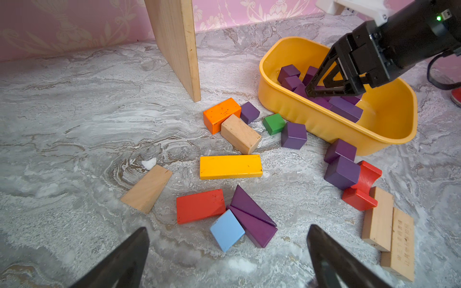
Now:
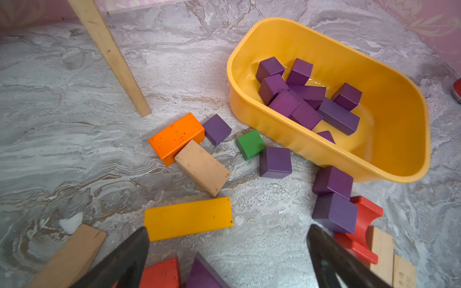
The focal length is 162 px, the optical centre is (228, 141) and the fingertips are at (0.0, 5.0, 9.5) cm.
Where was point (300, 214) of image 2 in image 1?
[314, 175]
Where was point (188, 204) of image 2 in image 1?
[230, 156]
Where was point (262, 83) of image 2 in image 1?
[283, 82]
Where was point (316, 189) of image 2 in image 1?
[327, 158]
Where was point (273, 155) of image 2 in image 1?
[292, 127]
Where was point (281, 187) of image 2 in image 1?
[298, 155]
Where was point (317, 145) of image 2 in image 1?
[326, 119]
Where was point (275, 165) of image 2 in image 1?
[294, 134]
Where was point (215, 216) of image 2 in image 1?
[249, 165]
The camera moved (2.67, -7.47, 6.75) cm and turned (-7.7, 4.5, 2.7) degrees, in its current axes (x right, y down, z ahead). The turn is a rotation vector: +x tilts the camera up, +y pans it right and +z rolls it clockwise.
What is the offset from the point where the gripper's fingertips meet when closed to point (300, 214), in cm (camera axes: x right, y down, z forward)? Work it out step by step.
Match in image 1: (314, 175)
Lens distortion: small
Corrected for the turn = (314, 175) rotated by (7.7, -4.5, -2.7) degrees = (298, 148)
Parallax in y = 148 - 214 = -66 px
Pixels from centre = 148 - 141 = 7 px
Depth = (focal length * move down - pixels from centre * move ahead) / parallax = (162 * (-7.47) - 7 * 6.75) / (-66) = (-1210.14 - 47.25) / (-66) = -1257.39 / (-66) = 19.1 cm
Right of the camera ~ 8.5 cm
Down from the camera ~ 8.1 cm
Offset = (right, down, depth) - fingertips = (8.5, 8.1, 19.1) - (0.0, 5.0, 9.5) = (8.5, 3.1, 9.6) cm
Between the fingers? no
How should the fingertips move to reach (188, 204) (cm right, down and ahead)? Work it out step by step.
Match in image 1: (230, 156)
Lens distortion: small
Corrected for the turn = (230, 156) rotated by (7.7, -4.5, -2.7) degrees = (217, 134)
Parallax in y = 134 - 204 = -70 px
Pixels from centre = 134 - 141 = -7 px
Depth = (focal length * move down - pixels from centre * move ahead) / parallax = (162 * (-7.47) - (-7) * 6.75) / (-70) = (-1210.14 - (-47.25)) / (-70) = -1162.89 / (-70) = 16.6 cm
Right of the camera ~ -4.1 cm
Down from the camera ~ 6.0 cm
Offset = (right, down, depth) - fingertips = (-4.1, 6.0, 16.6) - (0.0, 5.0, 9.5) = (-4.1, 1.0, 7.1) cm
Between the fingers? no
